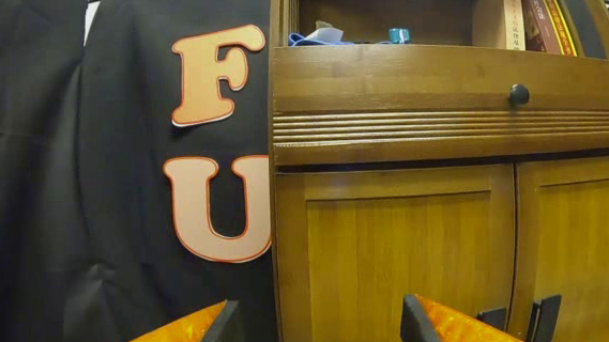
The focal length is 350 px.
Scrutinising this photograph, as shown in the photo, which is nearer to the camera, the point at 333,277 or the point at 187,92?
the point at 333,277

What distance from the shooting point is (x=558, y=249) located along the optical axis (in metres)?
0.348

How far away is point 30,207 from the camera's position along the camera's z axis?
2.022 feet

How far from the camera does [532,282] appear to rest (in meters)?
0.349

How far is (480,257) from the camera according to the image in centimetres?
35.6

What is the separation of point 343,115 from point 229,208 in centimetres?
53.4

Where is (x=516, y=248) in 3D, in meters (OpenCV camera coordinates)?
(0.258, 0.114, 0.355)

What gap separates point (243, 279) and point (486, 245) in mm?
625

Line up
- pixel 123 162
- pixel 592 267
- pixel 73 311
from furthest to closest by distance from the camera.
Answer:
pixel 123 162 → pixel 73 311 → pixel 592 267

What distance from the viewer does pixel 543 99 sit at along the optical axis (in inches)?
13.50

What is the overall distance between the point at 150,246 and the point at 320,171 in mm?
704

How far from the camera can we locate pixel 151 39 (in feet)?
2.891

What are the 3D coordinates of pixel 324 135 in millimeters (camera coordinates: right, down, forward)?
(21, -42, 352)

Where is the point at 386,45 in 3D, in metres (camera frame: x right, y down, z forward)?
(0.094, -0.162, 0.358)

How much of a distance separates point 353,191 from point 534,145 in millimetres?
229

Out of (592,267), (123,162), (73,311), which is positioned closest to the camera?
(592,267)

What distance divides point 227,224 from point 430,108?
606mm

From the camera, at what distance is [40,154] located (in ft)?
2.177

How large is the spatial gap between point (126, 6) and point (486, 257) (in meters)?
1.228

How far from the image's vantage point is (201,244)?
818mm

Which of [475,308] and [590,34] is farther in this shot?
[590,34]

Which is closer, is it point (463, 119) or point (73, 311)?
point (463, 119)

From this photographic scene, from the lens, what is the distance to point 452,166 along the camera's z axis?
13.92 inches
